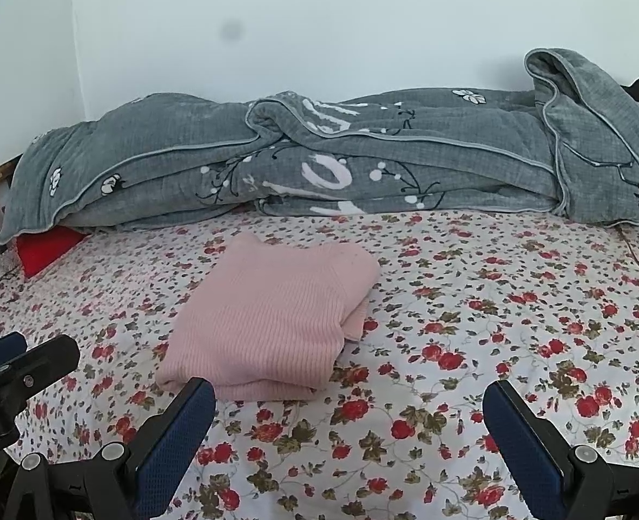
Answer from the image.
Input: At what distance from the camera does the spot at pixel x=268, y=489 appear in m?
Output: The spot at pixel x=268, y=489 has a depth from the camera of 0.220 m.
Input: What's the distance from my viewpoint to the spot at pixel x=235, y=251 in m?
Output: Looking through the camera, the spot at pixel x=235, y=251 is about 0.467 m away.
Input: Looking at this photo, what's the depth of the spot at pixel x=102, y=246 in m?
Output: The distance between the lens and the spot at pixel x=102, y=246 is 0.754 m.
